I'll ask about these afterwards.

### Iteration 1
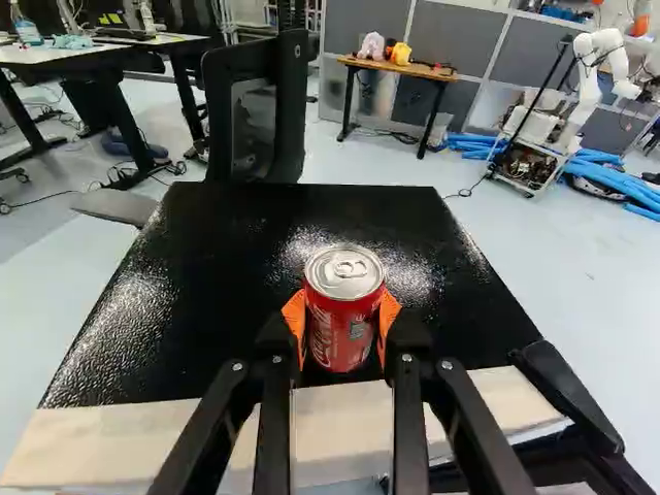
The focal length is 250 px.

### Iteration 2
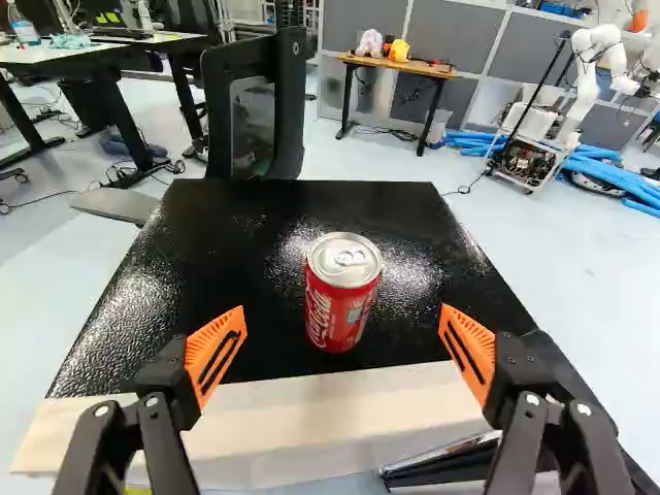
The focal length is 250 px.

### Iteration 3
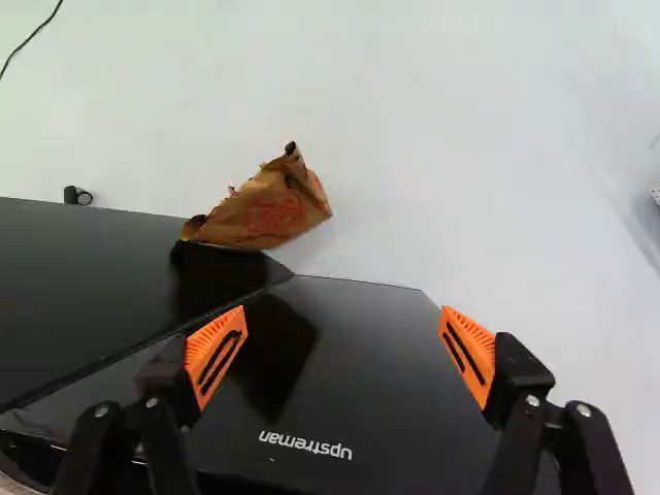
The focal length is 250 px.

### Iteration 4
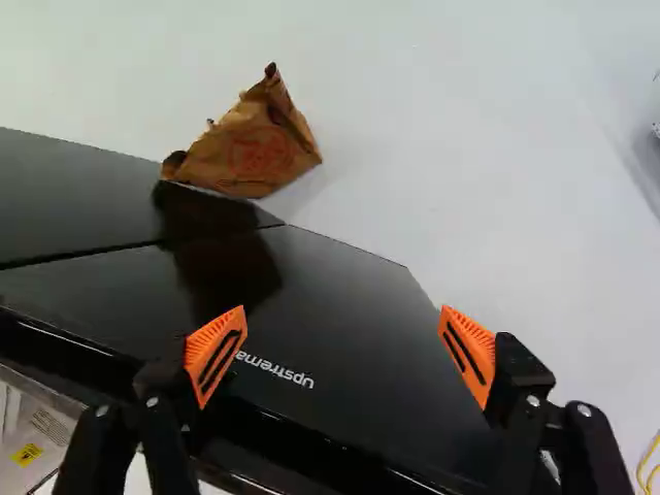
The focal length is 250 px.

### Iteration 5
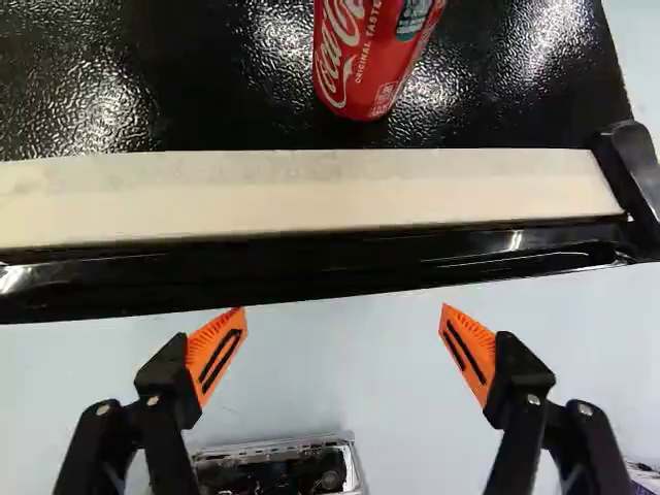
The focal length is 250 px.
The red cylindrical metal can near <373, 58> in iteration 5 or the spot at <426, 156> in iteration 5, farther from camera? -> The spot at <426, 156> in iteration 5, it's more distant.
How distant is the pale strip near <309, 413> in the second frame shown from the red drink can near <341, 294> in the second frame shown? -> About 0.4 feet.
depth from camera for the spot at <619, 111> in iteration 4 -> About 2.5 feet.
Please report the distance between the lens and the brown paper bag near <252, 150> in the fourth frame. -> Roughly 2.3 feet from the viewpoint.
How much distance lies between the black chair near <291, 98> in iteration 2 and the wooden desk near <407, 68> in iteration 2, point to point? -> My estimate is 6.9 feet.
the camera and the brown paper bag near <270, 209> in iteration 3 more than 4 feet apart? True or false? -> false
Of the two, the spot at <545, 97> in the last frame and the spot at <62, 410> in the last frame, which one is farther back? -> The spot at <62, 410> in the last frame is the more distant one.
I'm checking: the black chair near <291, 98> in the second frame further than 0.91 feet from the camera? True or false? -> true
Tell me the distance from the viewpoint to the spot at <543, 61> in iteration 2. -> Roughly 7.3 feet from the viewpoint.
